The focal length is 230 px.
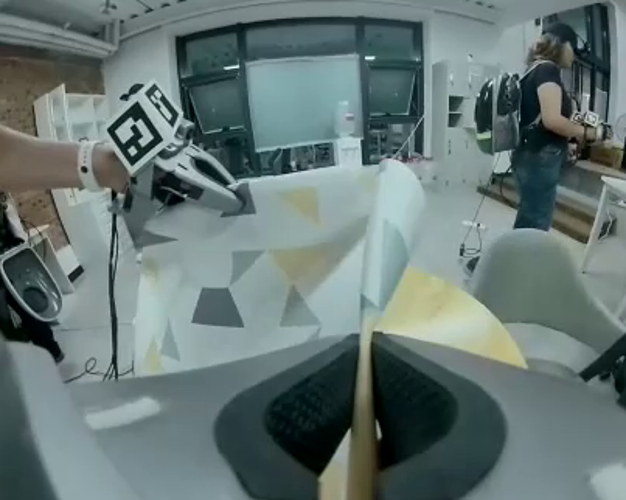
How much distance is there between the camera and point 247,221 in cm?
33.6

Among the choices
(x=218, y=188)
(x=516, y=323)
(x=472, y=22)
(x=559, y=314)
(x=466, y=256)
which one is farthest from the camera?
(x=472, y=22)

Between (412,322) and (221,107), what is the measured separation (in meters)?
3.739

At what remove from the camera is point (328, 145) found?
328.8 centimetres

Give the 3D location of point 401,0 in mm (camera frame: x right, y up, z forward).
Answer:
(966, 3221, 1889)

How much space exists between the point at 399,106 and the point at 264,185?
3.667 meters

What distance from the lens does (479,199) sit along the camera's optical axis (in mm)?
2512

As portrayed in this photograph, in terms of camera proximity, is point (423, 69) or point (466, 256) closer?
point (466, 256)

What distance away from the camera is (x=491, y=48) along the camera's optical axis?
212.2 centimetres

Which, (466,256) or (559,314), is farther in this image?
(466,256)

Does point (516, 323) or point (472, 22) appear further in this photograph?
point (472, 22)

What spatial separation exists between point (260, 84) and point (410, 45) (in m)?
2.301

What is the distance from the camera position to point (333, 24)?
2.396 metres

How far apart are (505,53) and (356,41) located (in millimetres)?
2479

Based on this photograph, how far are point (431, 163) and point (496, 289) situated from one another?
2981 millimetres

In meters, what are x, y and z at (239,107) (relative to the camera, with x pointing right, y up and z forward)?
(-1.129, 1.983, 3.036)

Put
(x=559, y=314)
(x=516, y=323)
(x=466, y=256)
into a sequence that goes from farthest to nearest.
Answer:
(x=466, y=256)
(x=516, y=323)
(x=559, y=314)

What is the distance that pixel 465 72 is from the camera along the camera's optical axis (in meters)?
2.042

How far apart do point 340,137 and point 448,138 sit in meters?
1.438

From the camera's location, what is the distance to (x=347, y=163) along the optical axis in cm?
279.1

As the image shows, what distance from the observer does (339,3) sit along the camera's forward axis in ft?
6.696

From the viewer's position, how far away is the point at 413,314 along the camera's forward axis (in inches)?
15.22

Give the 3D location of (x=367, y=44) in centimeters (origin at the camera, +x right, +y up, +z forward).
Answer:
(63.5, 290.8, 252.1)
